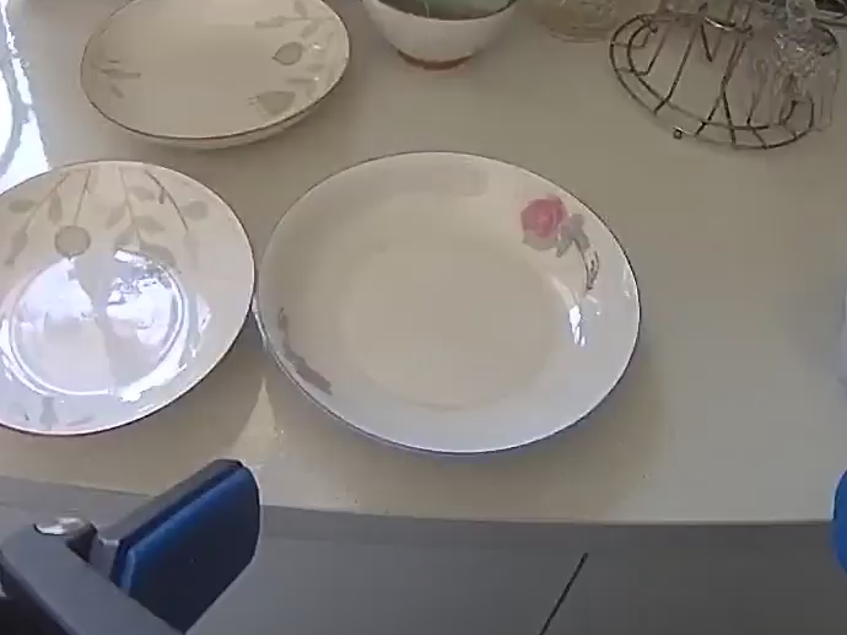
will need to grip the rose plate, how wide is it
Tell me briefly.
20.1 centimeters wide.
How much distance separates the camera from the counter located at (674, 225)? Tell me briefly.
Around 58.6 centimeters.
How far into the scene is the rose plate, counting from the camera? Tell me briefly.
Its depth is about 50.4 centimeters.
